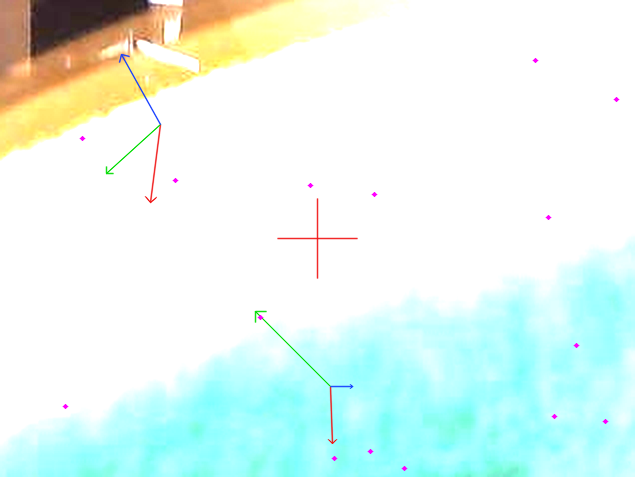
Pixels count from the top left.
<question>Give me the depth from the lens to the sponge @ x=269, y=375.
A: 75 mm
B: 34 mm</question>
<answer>A</answer>
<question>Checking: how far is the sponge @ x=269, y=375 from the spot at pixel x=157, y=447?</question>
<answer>11 mm</answer>
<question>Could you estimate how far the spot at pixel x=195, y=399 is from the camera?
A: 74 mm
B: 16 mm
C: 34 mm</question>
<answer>A</answer>
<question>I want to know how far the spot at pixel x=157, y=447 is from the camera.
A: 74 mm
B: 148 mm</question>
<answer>A</answer>
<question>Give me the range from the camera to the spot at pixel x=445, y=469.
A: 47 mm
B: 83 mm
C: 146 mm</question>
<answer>B</answer>
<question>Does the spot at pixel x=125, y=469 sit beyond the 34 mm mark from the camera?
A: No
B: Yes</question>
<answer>B</answer>
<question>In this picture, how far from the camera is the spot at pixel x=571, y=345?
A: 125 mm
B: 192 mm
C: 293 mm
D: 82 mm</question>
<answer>D</answer>
